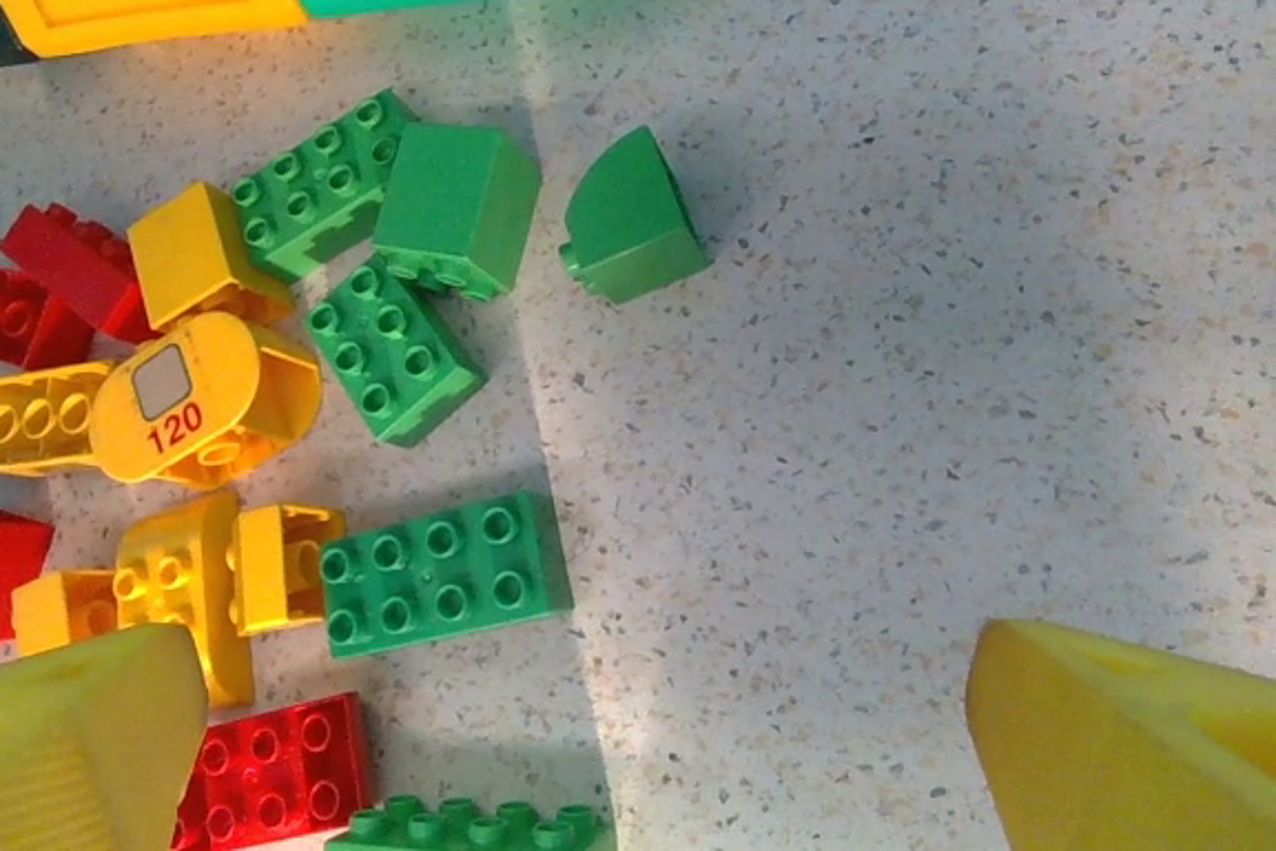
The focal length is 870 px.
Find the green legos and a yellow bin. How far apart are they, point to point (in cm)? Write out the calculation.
Green legos: pixel (448, 572), depth ≈ 22.4 cm
Yellow bin: pixel (125, 16), depth ≈ 29.5 cm
Difference in the image plane ≈ 21.0 cm
Depth difference = 29.5 − 22.4 = 7.1 cm
Straight-line distance = √(difference in the image plane² + depth difference²) = √(21.0² + 7.1²) = 22.2 cm
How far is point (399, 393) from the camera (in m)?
0.242
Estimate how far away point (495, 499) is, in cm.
22.5
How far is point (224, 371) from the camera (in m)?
0.248
